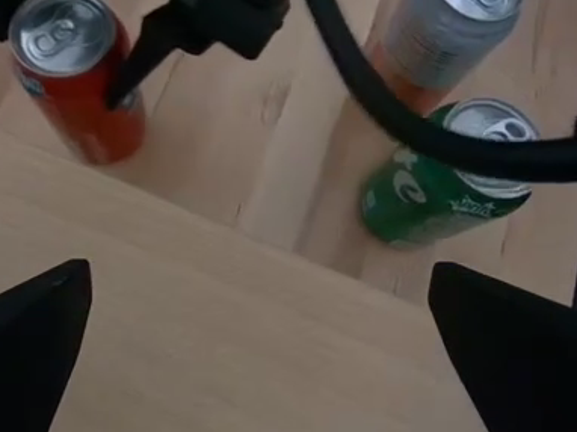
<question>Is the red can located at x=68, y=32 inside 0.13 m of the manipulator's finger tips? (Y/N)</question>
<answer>N.</answer>
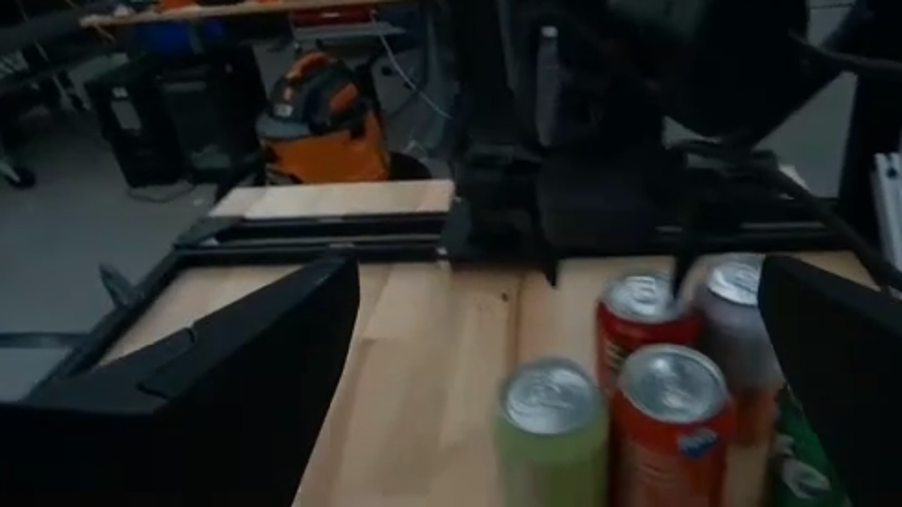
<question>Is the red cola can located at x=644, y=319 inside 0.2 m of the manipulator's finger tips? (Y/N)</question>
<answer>N.</answer>
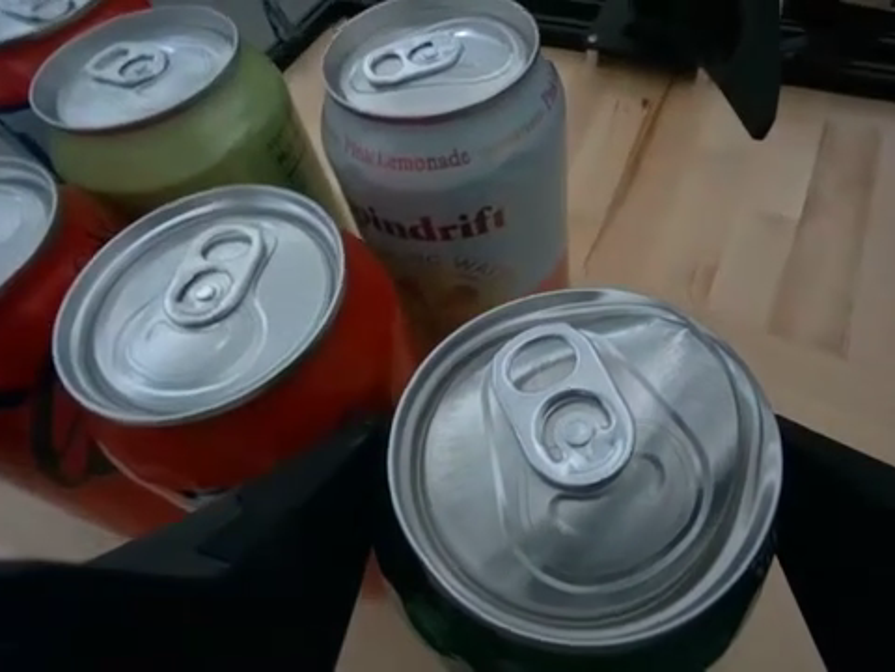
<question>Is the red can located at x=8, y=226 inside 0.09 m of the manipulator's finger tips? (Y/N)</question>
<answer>N.</answer>
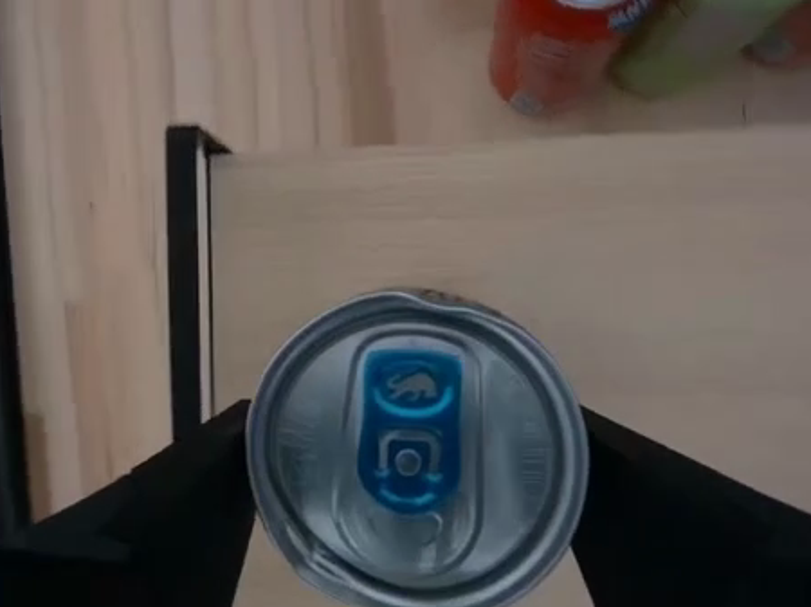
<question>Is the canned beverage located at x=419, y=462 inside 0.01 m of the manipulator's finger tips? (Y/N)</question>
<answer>N.</answer>
